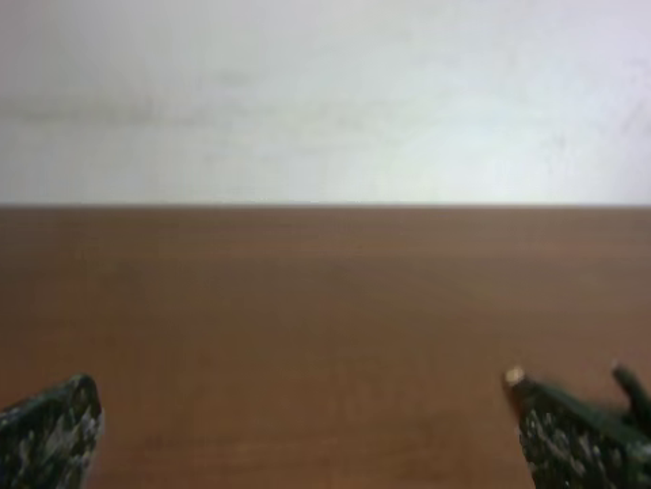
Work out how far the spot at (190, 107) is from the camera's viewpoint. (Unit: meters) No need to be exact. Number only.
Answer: 0.56
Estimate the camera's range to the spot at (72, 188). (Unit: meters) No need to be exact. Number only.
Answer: 0.60
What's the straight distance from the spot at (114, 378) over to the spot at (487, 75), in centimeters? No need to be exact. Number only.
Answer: 55
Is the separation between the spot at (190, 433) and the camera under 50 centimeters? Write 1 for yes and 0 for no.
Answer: 1
